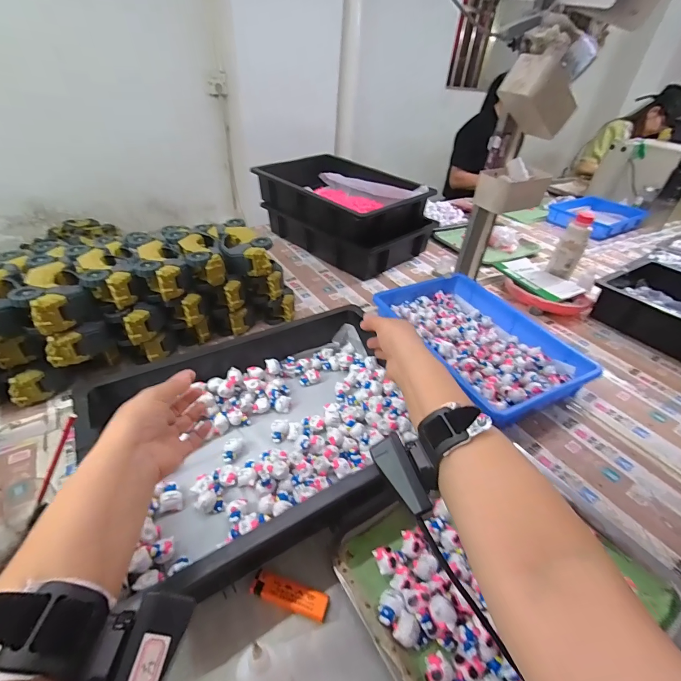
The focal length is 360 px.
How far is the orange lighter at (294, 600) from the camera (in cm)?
36.5
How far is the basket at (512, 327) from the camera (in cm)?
69.1
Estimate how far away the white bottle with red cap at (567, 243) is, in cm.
94.0
